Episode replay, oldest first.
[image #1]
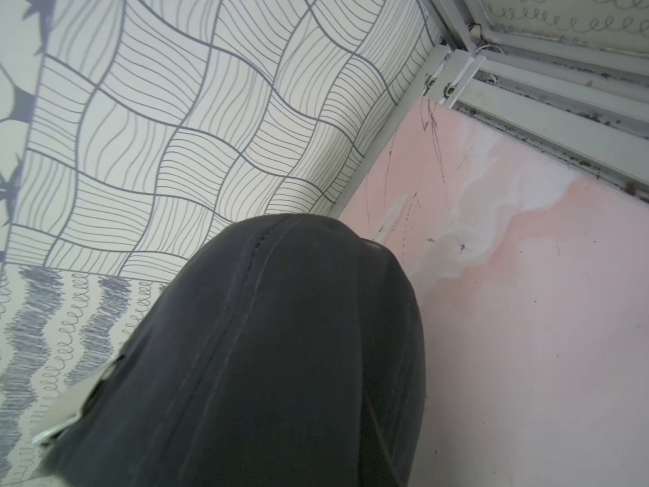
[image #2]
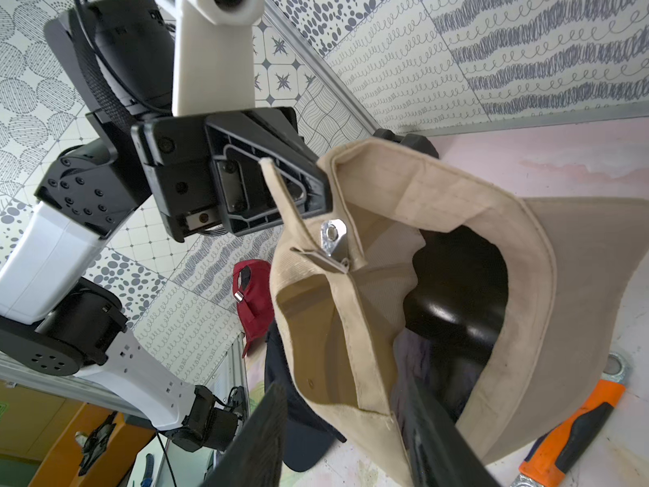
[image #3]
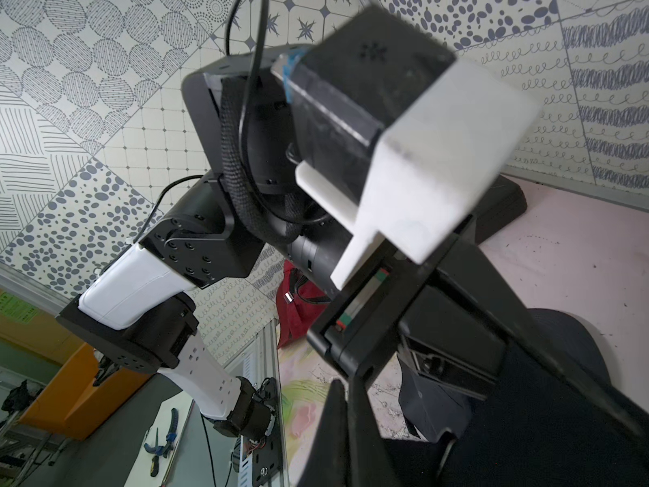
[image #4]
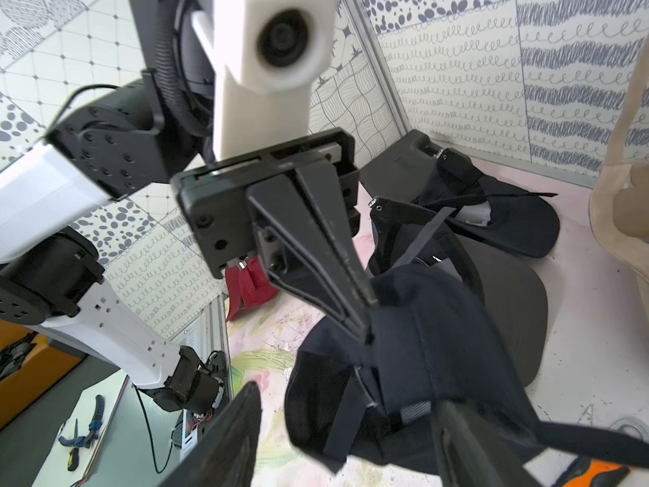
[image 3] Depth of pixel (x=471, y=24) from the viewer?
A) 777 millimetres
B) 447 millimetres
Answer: B
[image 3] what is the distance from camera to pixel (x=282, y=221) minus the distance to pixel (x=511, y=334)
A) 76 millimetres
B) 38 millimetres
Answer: A
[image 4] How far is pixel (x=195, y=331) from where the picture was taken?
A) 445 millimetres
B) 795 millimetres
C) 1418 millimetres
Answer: B
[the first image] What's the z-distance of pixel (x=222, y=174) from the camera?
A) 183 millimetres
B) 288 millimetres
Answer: B
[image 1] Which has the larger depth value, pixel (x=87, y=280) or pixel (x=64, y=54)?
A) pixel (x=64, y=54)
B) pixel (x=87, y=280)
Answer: B
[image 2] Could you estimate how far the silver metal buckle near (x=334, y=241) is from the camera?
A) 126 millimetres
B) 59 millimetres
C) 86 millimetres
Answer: A
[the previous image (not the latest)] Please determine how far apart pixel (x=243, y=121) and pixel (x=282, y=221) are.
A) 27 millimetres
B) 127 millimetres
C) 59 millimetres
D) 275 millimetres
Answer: C
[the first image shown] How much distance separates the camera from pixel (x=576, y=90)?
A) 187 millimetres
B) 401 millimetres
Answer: A
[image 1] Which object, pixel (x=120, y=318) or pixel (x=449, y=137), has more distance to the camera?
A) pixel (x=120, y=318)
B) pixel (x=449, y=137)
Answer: A
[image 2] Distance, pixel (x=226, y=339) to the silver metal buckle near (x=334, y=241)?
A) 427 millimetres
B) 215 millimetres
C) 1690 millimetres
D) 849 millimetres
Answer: D
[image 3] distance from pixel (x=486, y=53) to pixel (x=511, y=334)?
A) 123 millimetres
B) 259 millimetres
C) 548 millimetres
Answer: C
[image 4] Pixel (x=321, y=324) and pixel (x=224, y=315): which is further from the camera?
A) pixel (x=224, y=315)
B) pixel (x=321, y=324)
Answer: A
